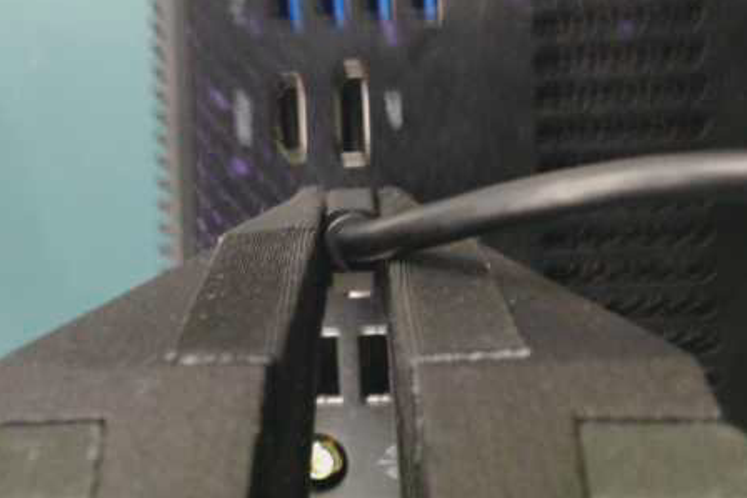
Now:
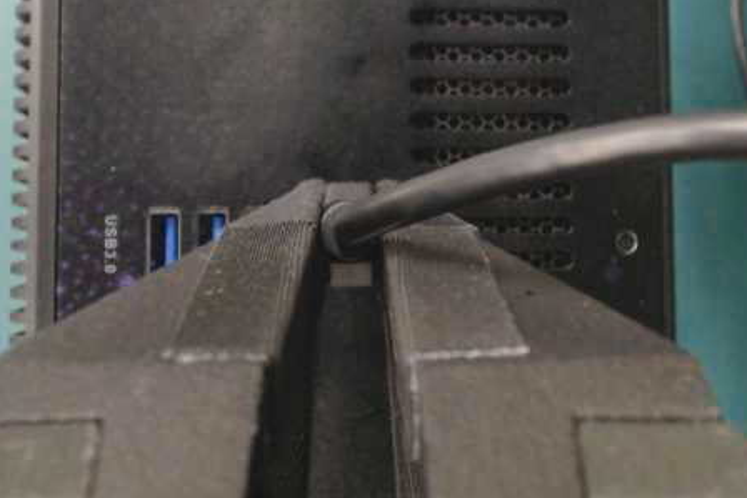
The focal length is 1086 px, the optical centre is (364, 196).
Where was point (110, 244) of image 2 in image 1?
[231, 2]
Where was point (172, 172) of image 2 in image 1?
out of view
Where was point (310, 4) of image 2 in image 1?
out of view
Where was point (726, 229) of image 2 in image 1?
out of view
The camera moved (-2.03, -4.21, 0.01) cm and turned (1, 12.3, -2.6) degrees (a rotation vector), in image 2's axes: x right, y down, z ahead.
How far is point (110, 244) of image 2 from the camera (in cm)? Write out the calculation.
Same point in image 1: (231, 2)
Lens distortion: small
Without the rotation = (231, 2) rotated by (-1, -12.3, 2.6) degrees = (-6, 1)
Parallax in y = 1 - 244 = -243 px
Pixels from centre = 1 - 196 = -195 px
Depth = (focal length * move down - pixels from centre * move ahead) / parallax = (1086 * (-4.21) - (-195) * 0.01) / (-243) = (-4572.06 - (-1.95)) / (-243) = -4570.11 / (-243) = 18.8 cm
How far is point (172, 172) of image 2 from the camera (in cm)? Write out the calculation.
Same point in image 1: out of view, so can't triangulate
Depth: about 18.9 cm
